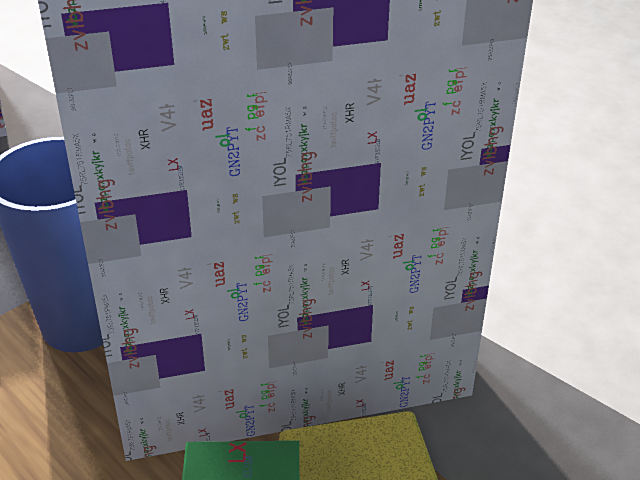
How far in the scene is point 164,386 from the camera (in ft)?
1.596

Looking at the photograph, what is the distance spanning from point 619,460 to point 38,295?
327 millimetres

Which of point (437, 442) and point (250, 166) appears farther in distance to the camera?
point (437, 442)

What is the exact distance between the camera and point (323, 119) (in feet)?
1.345

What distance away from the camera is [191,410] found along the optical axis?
0.502 metres

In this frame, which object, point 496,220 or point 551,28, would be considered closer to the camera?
point 496,220

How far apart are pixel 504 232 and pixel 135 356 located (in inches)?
56.00

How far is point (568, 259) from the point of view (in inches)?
69.46

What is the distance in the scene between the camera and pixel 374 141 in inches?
16.68

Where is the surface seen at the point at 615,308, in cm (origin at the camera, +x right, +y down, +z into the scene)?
(50.1, 11.6, 166.6)

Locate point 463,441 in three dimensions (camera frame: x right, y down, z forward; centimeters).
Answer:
(7.7, 10.8, 52.7)

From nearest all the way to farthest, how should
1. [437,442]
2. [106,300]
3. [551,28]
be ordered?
1. [106,300]
2. [437,442]
3. [551,28]

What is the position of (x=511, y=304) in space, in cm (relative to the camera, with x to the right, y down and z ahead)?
(32.6, 11.0, 167.3)

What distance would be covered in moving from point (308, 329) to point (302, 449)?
0.058 metres

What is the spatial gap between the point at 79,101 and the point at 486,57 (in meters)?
0.167

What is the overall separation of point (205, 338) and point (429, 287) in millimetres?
113

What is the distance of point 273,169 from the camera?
1.378 ft

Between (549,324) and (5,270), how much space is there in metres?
1.168

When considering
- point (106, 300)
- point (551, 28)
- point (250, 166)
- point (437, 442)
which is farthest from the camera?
point (551, 28)

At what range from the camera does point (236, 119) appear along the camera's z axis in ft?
1.312

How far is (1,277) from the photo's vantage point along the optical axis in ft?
2.057

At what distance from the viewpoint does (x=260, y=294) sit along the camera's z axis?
46.3 centimetres
